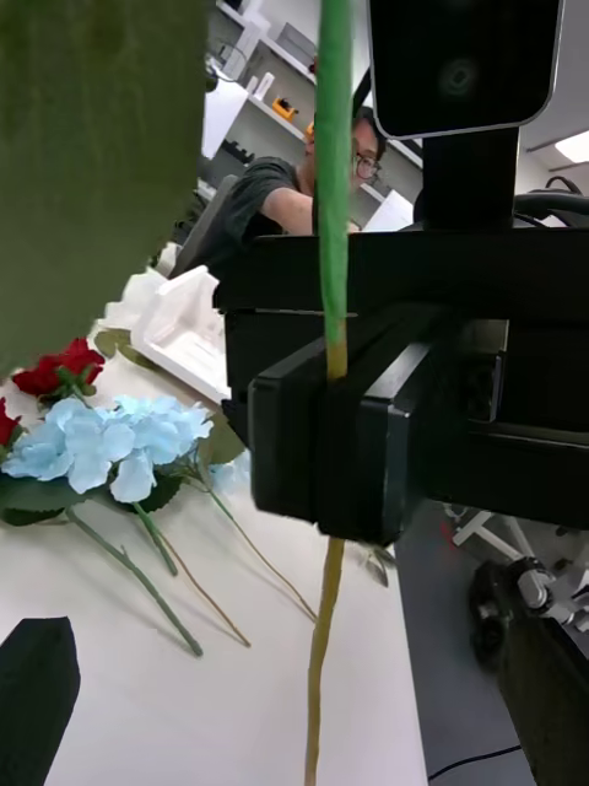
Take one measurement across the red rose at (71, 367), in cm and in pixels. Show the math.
Real size ≈ 9.1 cm
Edge pixels: (25, 391), (99, 353)
Size in the image = √((99 − 25)² + (391 − 353)²) = 83 px
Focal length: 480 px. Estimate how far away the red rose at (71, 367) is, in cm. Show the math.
Distance = focal length × real size / size in the image = 480 × 9.1 / 83 = 52.6 cm
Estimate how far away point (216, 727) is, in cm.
37.8
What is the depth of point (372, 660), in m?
0.546
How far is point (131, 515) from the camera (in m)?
0.499
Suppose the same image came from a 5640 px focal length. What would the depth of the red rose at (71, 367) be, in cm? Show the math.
Distance = focal length × real size / size in the image = 5640 × 9.1 / 83 = 618.4 cm
